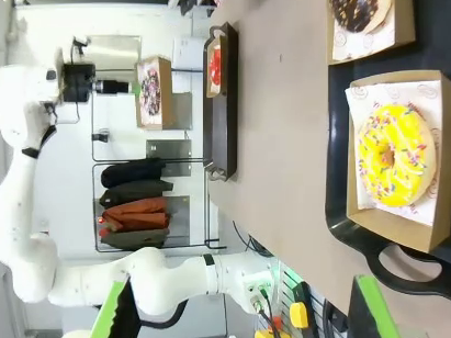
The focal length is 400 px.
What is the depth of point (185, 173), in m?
4.694
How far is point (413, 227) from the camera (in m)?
0.332
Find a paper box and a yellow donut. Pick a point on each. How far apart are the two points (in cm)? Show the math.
Paper box: pixel (153, 102), depth ≈ 75.8 cm
Yellow donut: pixel (397, 162), depth ≈ 32.9 cm
Offset across the image ≈ 32.9 cm
Depth offset = 75.8 − 32.9 = 42.9 cm
Distance = √(offset across the image² + depth offset²) = √(32.9² + 42.9²) = 54.1 cm
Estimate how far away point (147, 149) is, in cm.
457.6
